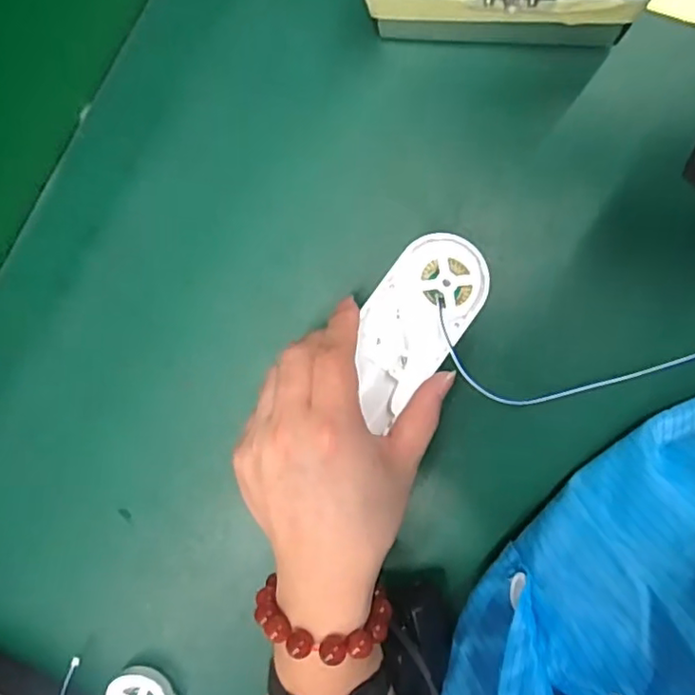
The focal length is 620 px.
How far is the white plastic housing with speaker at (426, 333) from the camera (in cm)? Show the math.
Endpoints: (478, 249), (360, 409)
Actual size ≈ 11.0 cm
Size in pixels = √((478 − 360)² + (409 − 249)²) = 199 px
Depth = focal length × actual size ÷ size in pixels = 620 × 11.0 ÷ 199 = 34.3 cm
